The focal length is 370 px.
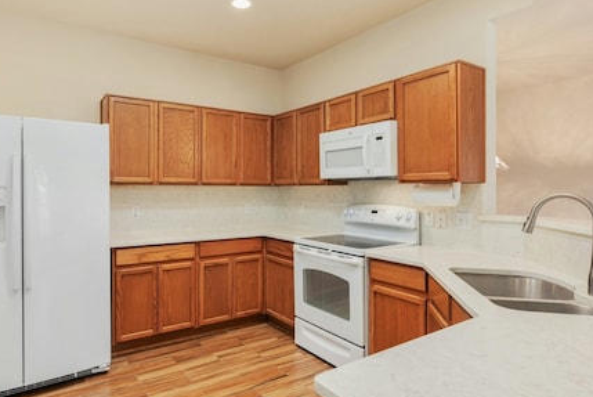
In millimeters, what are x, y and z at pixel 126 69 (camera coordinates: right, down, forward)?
(-1630, -1227, 3352)

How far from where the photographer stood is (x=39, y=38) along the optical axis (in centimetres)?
291

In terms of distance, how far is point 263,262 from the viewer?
11.7 feet

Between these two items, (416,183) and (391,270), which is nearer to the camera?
(391,270)

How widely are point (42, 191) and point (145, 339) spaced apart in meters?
1.48

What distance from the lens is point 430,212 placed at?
9.59 ft

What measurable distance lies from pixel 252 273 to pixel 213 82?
6.84 feet

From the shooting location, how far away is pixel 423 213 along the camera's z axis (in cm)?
298

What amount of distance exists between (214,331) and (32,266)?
1652mm

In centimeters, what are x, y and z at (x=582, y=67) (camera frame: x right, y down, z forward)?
(312, -145, 429)

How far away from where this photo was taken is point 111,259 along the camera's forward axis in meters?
2.74

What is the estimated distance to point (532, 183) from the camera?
17.3ft

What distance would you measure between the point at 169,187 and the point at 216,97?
3.67 feet

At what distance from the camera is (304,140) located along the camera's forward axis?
12.0 ft

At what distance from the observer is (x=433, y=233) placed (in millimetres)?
2901

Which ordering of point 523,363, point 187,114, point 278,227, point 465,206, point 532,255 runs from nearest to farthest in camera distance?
point 523,363
point 532,255
point 465,206
point 187,114
point 278,227

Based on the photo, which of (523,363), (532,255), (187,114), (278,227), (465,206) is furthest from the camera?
(278,227)

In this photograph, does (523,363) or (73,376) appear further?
(73,376)

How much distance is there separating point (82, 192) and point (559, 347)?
2.64m

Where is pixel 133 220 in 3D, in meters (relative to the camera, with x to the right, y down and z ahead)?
(-1.58, 0.21, 3.41)

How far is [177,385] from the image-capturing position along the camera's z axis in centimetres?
244

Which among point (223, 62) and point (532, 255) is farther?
point (223, 62)

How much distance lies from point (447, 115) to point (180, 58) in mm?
2648
